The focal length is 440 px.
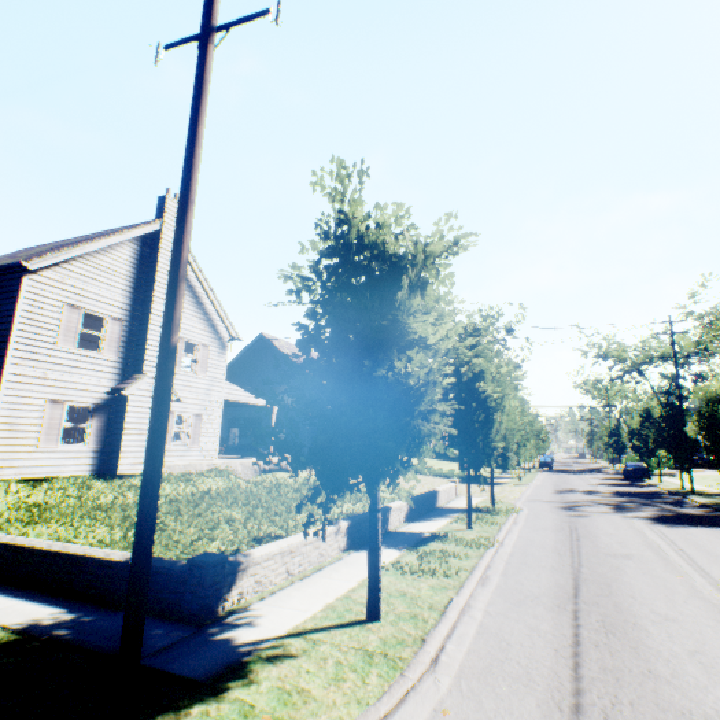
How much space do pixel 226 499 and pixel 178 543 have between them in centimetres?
500

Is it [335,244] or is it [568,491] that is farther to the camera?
[568,491]

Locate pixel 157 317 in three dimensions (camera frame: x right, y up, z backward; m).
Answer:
(-8.73, 1.85, -19.29)

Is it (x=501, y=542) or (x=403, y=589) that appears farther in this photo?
(x=501, y=542)

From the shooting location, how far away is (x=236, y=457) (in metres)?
30.2

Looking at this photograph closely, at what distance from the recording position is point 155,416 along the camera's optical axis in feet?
18.1

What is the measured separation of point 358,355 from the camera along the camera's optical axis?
6734 millimetres

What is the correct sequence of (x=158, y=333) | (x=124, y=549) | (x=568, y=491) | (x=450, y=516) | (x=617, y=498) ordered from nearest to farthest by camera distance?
(x=124, y=549), (x=450, y=516), (x=158, y=333), (x=617, y=498), (x=568, y=491)

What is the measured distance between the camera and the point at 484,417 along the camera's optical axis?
15043 mm

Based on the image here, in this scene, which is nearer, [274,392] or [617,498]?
[274,392]

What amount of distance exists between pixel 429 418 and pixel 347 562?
4.98 metres

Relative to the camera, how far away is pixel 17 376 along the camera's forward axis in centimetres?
1487

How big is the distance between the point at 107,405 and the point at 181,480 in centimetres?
444

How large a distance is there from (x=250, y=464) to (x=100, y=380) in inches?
396

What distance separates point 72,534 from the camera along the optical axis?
1232 centimetres

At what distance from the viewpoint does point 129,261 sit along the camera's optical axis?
18846 mm

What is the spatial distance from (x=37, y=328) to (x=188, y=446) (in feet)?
27.5

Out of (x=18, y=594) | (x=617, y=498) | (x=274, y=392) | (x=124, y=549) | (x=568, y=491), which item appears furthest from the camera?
(x=568, y=491)

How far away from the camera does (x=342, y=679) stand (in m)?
5.26

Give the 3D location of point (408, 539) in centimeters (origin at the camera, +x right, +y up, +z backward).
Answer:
(143, -524, -1295)

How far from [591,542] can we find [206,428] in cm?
1755

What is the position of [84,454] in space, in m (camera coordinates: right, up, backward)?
(-10.18, -3.49, -16.82)

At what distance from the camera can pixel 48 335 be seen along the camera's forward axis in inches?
622
